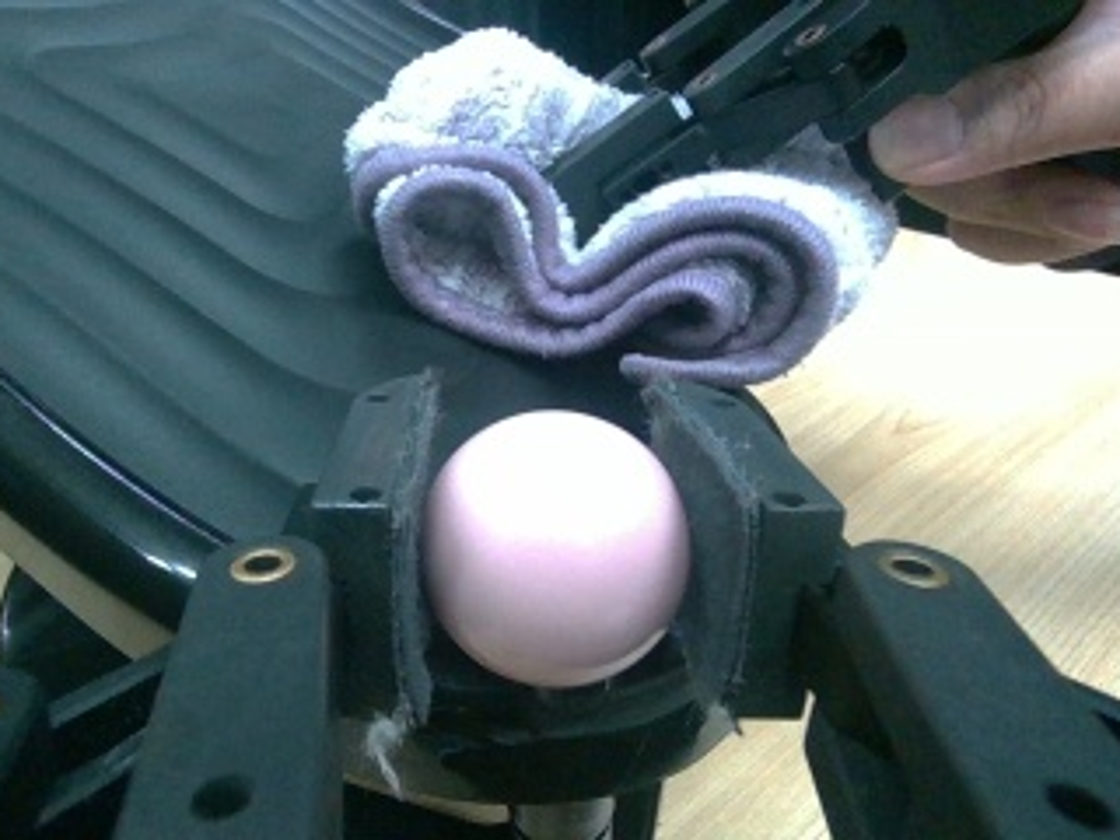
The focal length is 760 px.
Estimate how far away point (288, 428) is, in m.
0.126
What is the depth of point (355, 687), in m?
0.081
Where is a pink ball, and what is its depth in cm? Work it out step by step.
Position in the image: (558, 526)
Edge pixels: (556, 414), (556, 684)
Size in pixels = 684 − 414 = 270 px
True size ≈ 3.1 cm
Depth = focal length × true size ÷ size in pixels = 760 × 3.1 ÷ 270 = 8.7 cm
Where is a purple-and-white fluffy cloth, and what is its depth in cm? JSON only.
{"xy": [712, 281], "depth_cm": 15.3}
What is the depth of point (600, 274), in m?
0.161
